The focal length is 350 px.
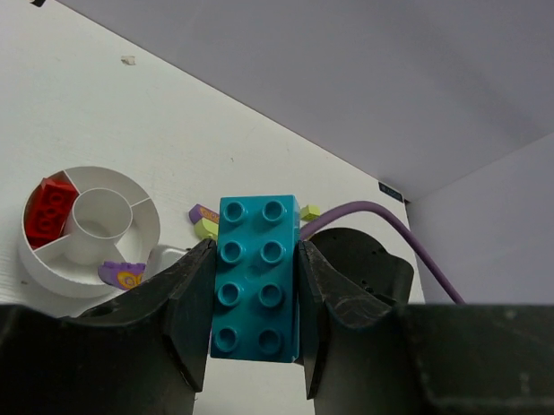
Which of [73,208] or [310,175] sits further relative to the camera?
[310,175]

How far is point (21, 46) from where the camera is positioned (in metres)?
0.536

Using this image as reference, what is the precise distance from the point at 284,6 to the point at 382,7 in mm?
171

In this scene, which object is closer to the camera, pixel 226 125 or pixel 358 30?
pixel 358 30

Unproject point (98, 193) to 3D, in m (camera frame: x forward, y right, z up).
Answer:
(0.397, -0.205, 0.016)

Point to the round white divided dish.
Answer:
(44,268)

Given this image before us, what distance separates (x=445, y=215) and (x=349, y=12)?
0.651 metres

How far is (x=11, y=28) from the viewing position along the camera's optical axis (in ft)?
1.763

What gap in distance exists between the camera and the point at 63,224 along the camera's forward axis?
0.393 meters

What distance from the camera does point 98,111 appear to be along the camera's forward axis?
0.569 m

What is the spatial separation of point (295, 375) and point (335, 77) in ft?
1.904

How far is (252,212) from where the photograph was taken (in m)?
0.143

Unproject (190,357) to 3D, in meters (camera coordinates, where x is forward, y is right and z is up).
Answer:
(0.096, -0.024, -0.041)

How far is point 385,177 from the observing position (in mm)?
1026

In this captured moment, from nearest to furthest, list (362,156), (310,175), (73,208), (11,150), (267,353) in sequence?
(267,353), (73,208), (11,150), (310,175), (362,156)

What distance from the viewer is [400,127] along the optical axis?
0.858 meters

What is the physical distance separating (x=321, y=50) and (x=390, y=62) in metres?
0.142

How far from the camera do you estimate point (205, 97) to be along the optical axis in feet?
2.416
